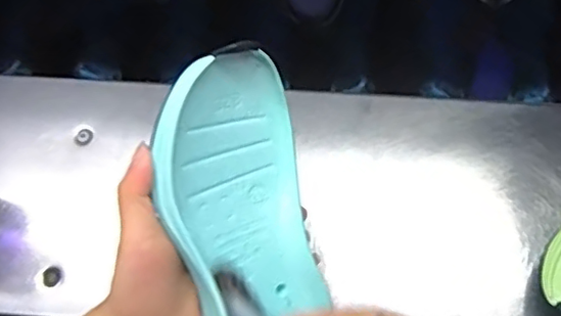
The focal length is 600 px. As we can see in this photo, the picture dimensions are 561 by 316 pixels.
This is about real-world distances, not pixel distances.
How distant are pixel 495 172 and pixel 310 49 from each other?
25.5 cm

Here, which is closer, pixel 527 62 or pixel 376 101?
pixel 376 101

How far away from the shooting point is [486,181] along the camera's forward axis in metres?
0.56

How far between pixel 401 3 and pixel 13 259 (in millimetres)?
478

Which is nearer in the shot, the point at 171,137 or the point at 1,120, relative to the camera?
the point at 171,137

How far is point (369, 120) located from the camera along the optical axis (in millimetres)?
589

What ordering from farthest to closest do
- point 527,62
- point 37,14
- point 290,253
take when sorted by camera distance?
1. point 37,14
2. point 527,62
3. point 290,253

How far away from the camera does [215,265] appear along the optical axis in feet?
1.15

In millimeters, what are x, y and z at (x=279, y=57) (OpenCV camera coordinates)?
(0, -115, 701)

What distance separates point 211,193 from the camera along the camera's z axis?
358mm

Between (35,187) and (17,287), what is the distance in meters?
0.10

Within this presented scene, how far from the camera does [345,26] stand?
679 mm

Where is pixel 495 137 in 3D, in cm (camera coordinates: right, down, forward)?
(20.7, -2.0, 56.5)

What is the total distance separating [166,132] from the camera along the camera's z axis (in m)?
0.33

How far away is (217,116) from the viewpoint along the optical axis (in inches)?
14.06

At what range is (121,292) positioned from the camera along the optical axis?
33.8 centimetres

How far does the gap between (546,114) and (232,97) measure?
1.157ft

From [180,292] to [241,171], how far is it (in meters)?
0.08

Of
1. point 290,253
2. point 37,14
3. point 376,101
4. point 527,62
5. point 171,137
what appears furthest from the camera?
point 37,14

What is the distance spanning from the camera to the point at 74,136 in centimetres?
63.3

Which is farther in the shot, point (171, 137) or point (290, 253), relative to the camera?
point (290, 253)

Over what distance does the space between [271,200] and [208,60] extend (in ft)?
0.31

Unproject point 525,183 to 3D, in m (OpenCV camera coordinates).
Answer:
(0.233, 0.024, 0.553)
